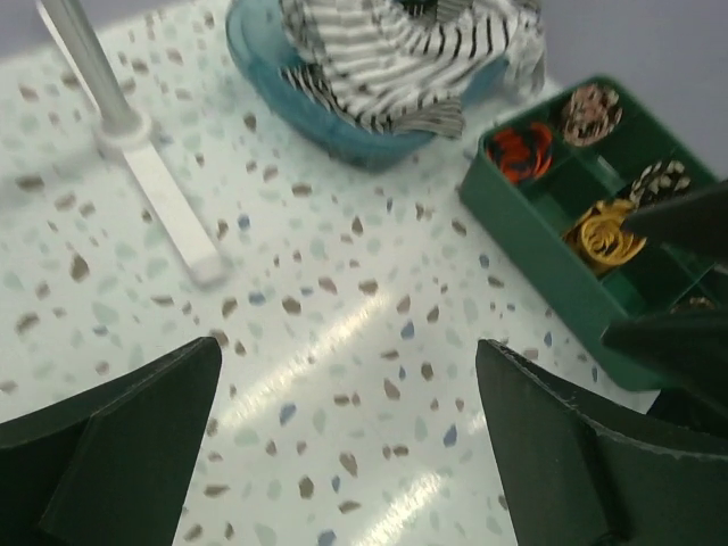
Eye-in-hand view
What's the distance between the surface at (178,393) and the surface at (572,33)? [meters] About 0.707 m, straight-line.
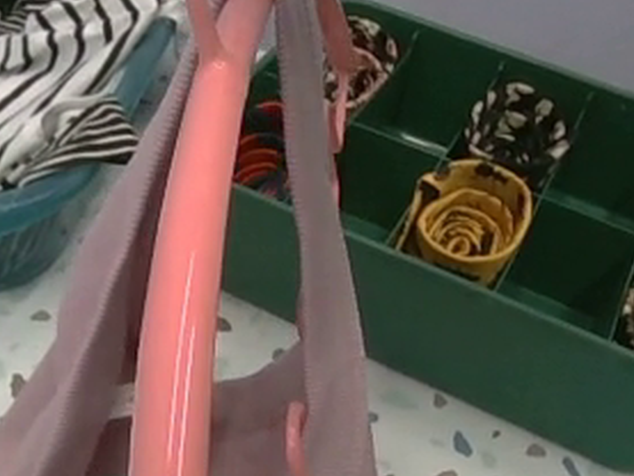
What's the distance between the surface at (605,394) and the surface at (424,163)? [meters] About 0.175 m, straight-line.
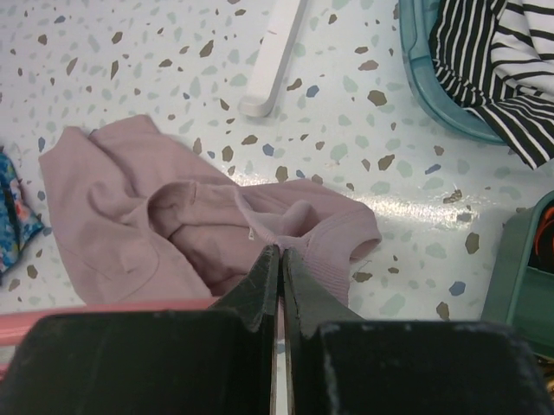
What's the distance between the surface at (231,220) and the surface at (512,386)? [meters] About 0.336 m, straight-line.
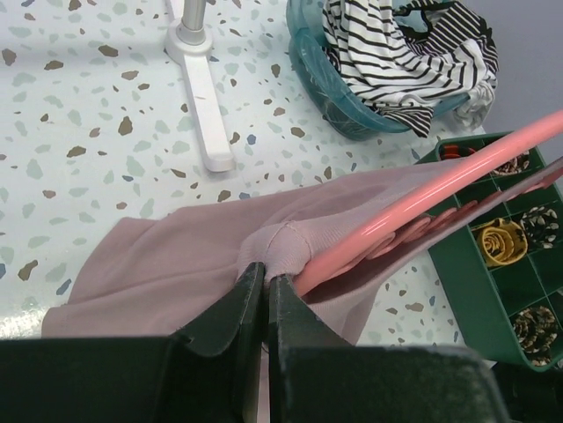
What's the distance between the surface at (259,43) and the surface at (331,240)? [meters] About 0.443 m, straight-line.
